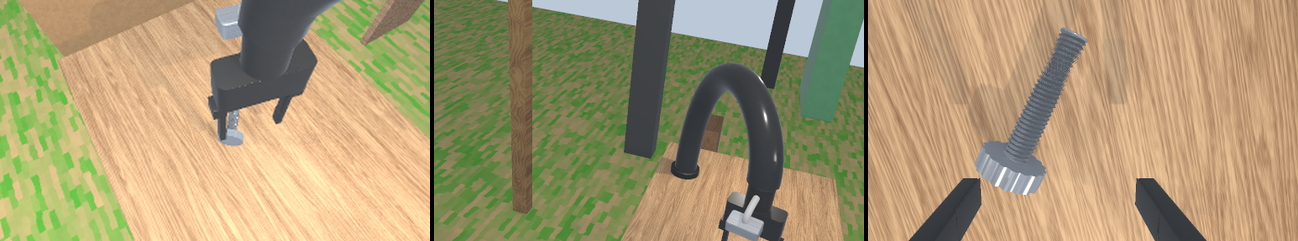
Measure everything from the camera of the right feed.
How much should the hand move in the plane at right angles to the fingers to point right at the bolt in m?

It needs 0.018 meters left and 0.035 meters up.

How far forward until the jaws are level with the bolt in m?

0.022 meters more.

